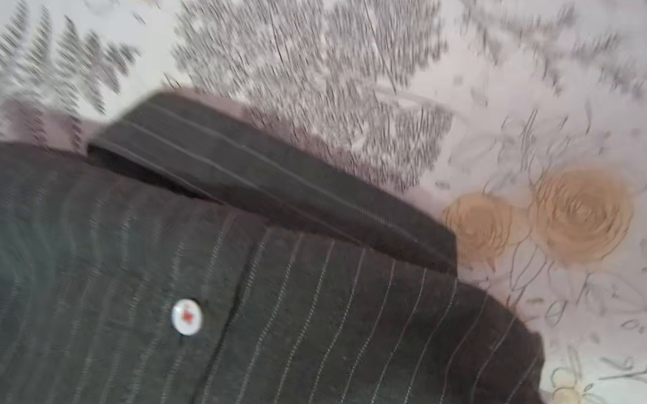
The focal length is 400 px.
Input: Now find how far the surface at column 562, row 132 is from the surface at column 601, row 113. Report lengths in inches. Number only.
Output: 0.7
Input: Between the surface at column 229, row 81 and the surface at column 371, row 113, what's the distance (inches)? Number only.
Output: 2.6
Input: is the surface at column 119, row 66 closer than 4.5 inches to the camera
Output: nope
Input: So is the surface at column 371, row 113 further from the camera than 3.9 inches, would you say?
Output: yep
Input: Need depth of the surface at column 208, row 306 from the camera. Report lengths in inches. Number only.
Output: 5.4
Input: depth from camera for the surface at column 601, row 113
Report lengths in inches. Number only.
Output: 6.6
Input: How far does the camera sit from the surface at column 229, row 81 (inches)? Number only.
Output: 7.4
Input: need distance the surface at column 412, row 5 to the surface at column 208, row 306
Report lengths in inches. Number only.
Output: 5.7
